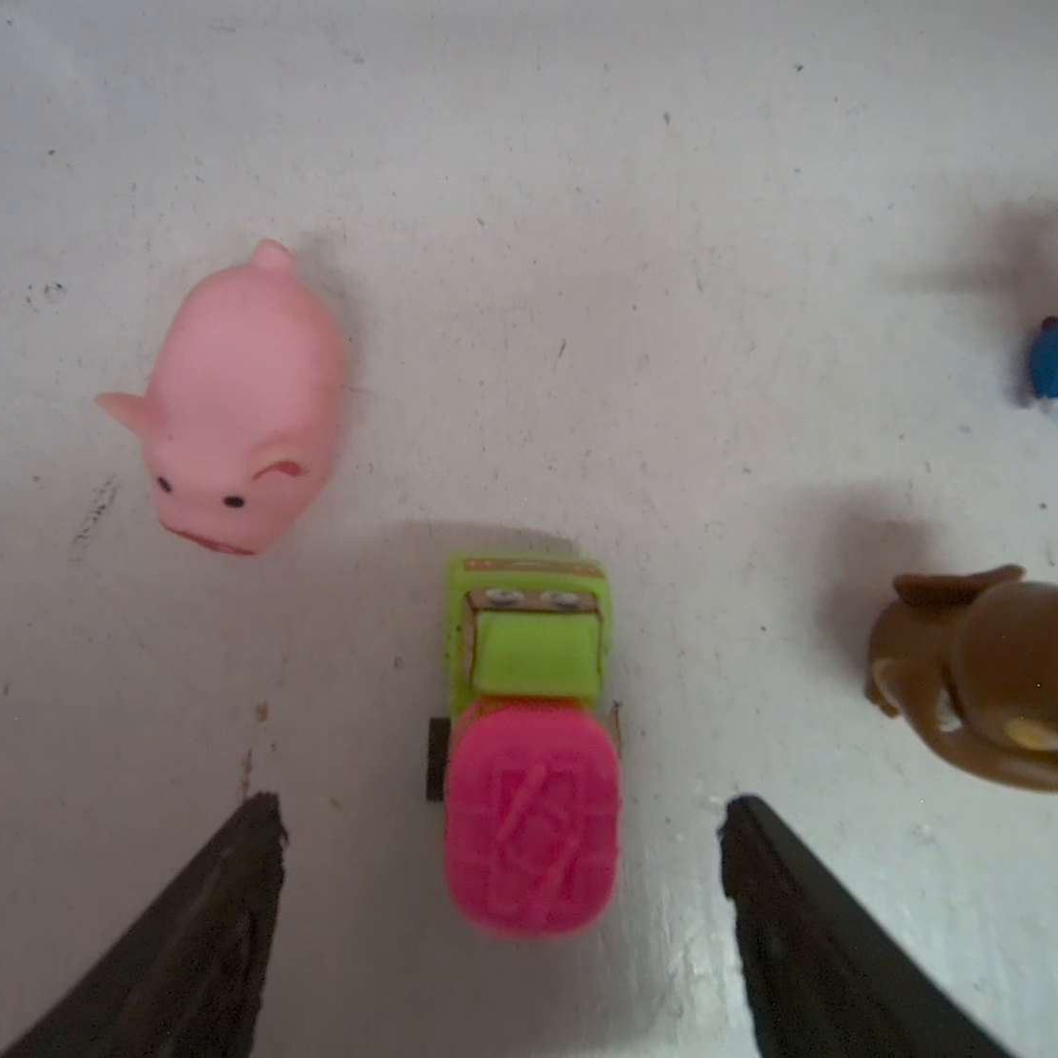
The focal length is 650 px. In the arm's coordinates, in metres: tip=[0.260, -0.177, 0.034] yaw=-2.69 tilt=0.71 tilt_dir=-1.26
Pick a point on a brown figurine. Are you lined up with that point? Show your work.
Brown figurine: at (1029, 677)
Spot straight below the gripper: (500, 835)
Offset right in the image ≈ 0.076 m
Offset up in the image ≈ 0.021 m
Image right, in the arm's axes = (cos(yaw), sin(yaw)) = (cos(-2.69), sin(-2.69)) = (-0.900, -0.436)
Image up, in the arm's axes = (-sin(yaw), cos(yaw)) = (0.436, -0.900)
Move = offset right × image right + offset up × image up = 0.076 × (-0.900, -0.436) + 0.021 × (0.436, -0.900) = (-0.059, -0.052) m
New position = tip + move = (0.260, -0.177) + (-0.059, -0.052) = (0.201, -0.229) m
Length of the move = √((-0.059)² + (-0.052)²) = 0.079 m
Lined up (within 0.02 m)? 0.079 ≥ 0.02, so no
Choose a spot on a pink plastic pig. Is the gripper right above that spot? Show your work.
Pink plastic pig: at (231, 417)
Spot straight below the gripper: (500, 835)
Offset right in the image ≈ -0.044 m
Offset up in the image ≈ 0.059 m
Image right, in the arm's axes = (cos(yaw), sin(yaw)) = (cos(-2.69), sin(-2.69)) = (-0.900, -0.436)
Image up, in the arm's axes = (-sin(yaw), cos(yaw)) = (0.436, -0.900)
Move = offset right × image right + offset up × image up = -0.044 × (-0.900, -0.436) + 0.059 × (0.436, -0.900) = (0.065, -0.034) m
New position = tip + move = (0.260, -0.177) + (0.065, -0.034) = (0.325, -0.211) m
Length of the move = √(0.065² + (-0.034)²) = 0.073 m
Lined up (within 0.02 m)? 0.073 ≥ 0.02, so no
